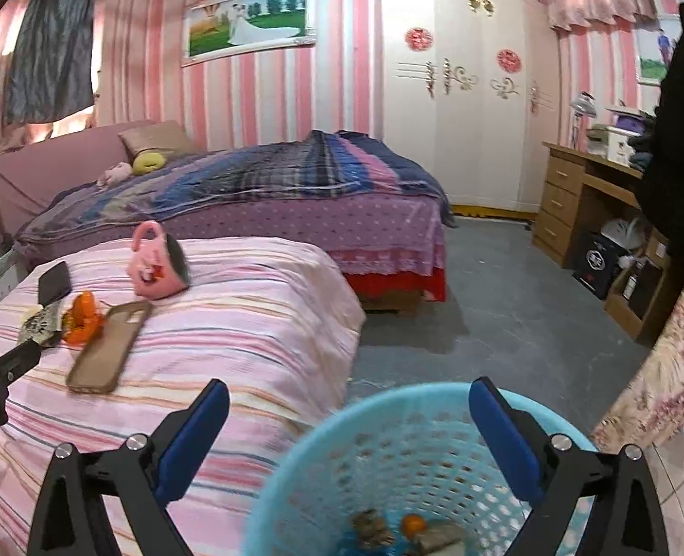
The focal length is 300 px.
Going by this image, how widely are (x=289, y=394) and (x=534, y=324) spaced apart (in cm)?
116.8

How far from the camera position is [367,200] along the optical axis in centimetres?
85.4

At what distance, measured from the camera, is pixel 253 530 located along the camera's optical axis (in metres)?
0.113

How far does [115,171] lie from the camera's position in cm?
144.6

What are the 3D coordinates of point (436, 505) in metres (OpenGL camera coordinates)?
(0.109, -0.262, -0.261)

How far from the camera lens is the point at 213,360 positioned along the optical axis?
0.797 feet

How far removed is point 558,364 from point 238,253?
42.36 inches

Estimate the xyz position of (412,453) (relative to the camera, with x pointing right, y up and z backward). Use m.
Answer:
(0.064, -0.158, -0.233)

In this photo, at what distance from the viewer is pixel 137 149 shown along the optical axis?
1936 millimetres

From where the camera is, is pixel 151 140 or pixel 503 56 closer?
pixel 503 56

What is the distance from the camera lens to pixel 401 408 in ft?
0.679

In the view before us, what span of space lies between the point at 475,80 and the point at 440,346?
6.672 feet

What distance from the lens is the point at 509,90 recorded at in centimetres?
175.9

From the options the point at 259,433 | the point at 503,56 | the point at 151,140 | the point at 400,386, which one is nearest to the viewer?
the point at 259,433

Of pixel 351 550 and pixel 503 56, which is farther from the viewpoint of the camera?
pixel 503 56

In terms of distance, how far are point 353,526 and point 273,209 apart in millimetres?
815

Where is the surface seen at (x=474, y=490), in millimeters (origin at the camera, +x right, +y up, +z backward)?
(136, -216, -227)

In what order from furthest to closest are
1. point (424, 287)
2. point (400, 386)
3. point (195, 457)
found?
point (424, 287) → point (400, 386) → point (195, 457)

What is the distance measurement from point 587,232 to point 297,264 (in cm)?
176.9

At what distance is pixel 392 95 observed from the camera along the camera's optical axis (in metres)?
1.857

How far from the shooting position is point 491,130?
1.935 meters

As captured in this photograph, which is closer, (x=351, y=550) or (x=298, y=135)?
(x=351, y=550)

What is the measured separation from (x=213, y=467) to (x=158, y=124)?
10.234 ft
